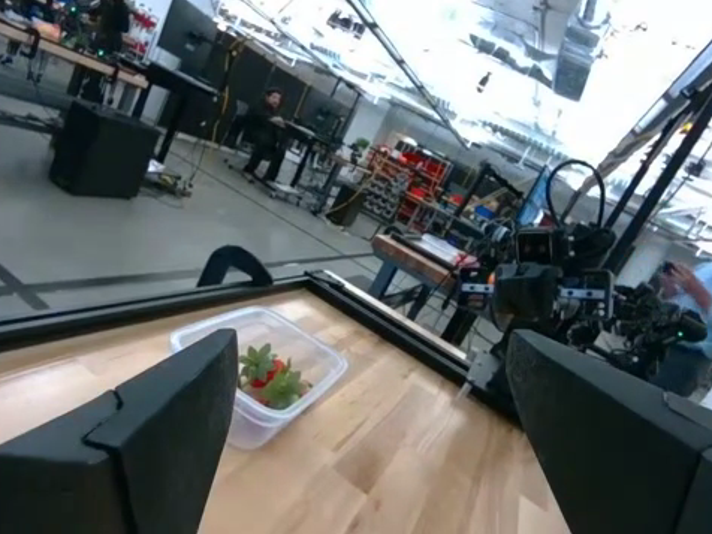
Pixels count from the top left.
Please tell me whether the surface at [489, 509] or the surface at [249, 216] is farther from the camera.
The surface at [249, 216] is further.

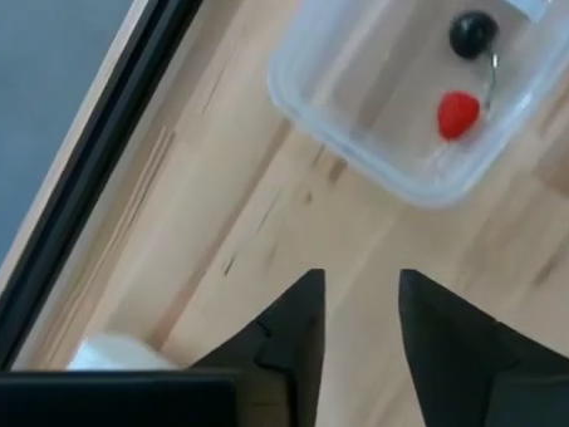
Please tell me whether the surface at [437, 96] or the surface at [43, 300] is farther from the camera.
The surface at [43, 300] is further.

